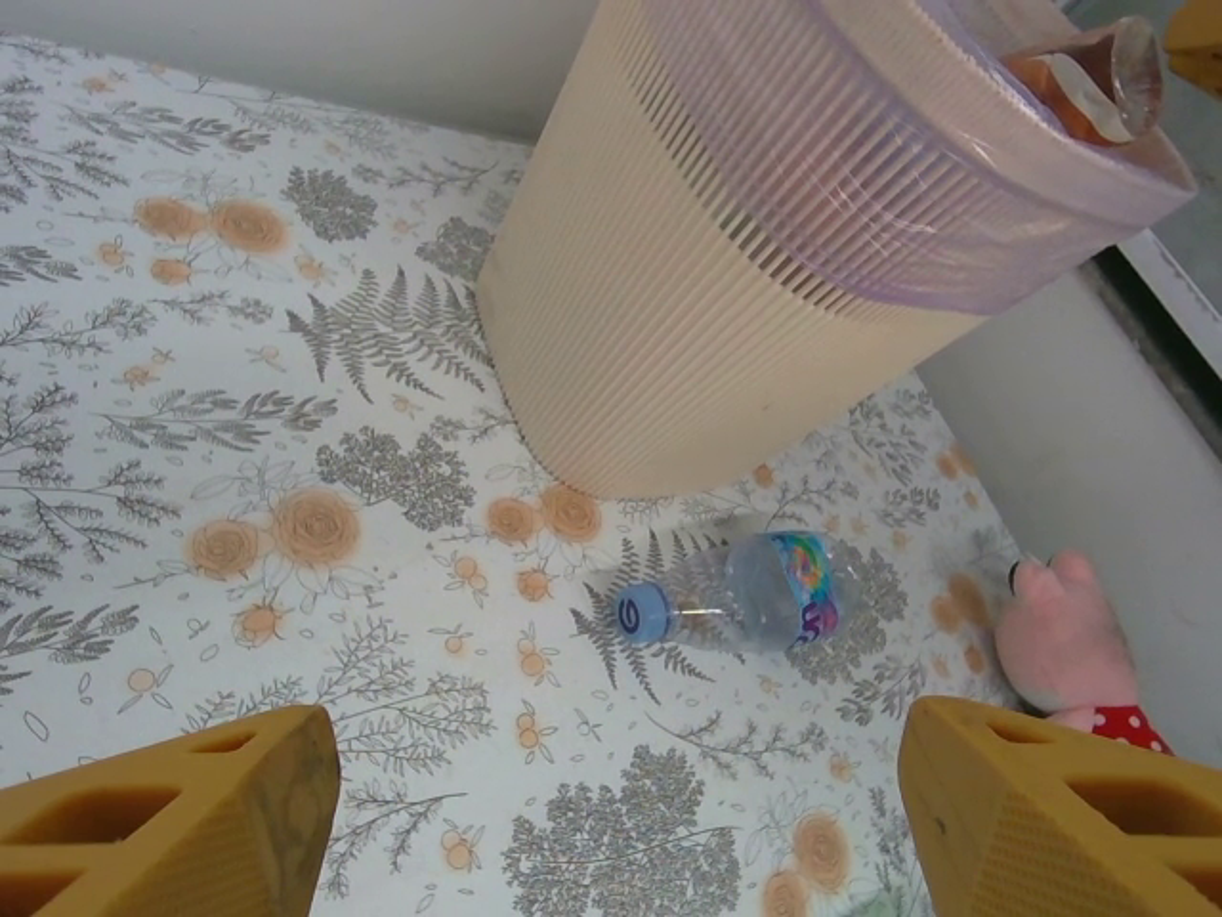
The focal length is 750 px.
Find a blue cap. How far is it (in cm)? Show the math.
Position in the image: (642, 610)
Edge pixels: (642, 583), (642, 642)
Span in pixels = 642 − 583 = 59 px
Actual span ≈ 3.1 cm
Distance = focal length × actual span / span in pixels = 750 × 3.1 / 59 = 39.4 cm
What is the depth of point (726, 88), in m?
0.286
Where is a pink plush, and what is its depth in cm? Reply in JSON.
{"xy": [1062, 650], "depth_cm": 53.3}
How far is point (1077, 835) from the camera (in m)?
0.060
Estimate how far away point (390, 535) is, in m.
0.384
